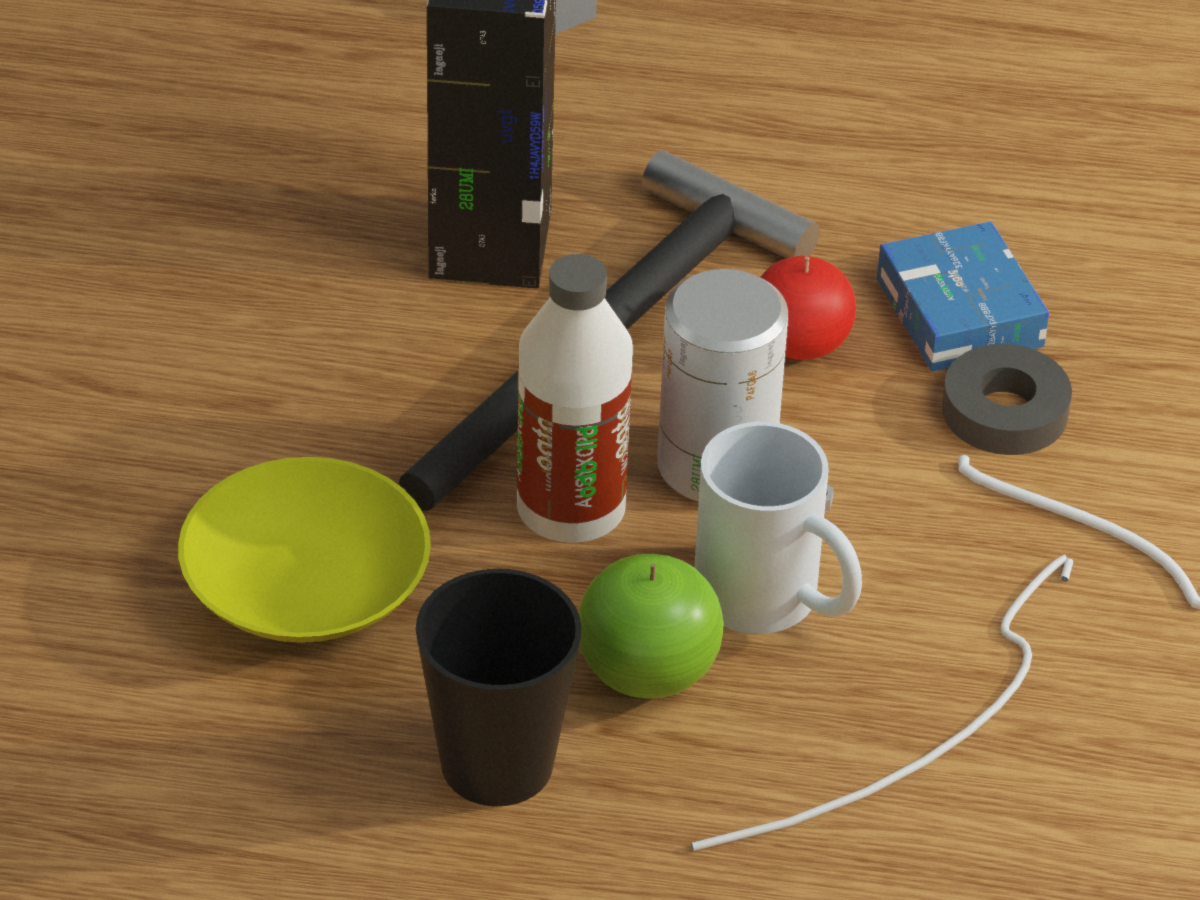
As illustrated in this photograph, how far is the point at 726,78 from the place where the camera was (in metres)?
2.353

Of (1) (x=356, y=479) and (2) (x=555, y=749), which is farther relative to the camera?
(1) (x=356, y=479)

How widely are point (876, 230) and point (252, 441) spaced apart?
407 millimetres

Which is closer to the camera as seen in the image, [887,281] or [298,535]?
[298,535]

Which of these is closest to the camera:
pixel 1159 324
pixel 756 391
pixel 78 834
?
pixel 78 834

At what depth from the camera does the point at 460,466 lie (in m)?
2.071

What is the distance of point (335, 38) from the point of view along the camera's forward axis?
2372 millimetres

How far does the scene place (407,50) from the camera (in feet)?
7.760

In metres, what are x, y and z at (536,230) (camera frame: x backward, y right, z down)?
(-2.175, -0.037, -0.127)

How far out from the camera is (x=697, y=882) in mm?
1889

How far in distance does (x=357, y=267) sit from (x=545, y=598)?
0.384m

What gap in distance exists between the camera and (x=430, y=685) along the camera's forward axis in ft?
6.142

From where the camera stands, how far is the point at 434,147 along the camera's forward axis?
7.018 ft

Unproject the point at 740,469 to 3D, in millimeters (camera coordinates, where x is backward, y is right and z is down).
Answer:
(-2014, 75, 10)

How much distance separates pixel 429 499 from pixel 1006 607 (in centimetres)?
31.9

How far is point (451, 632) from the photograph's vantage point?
6.264 feet

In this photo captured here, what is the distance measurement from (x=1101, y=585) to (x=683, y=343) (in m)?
0.265

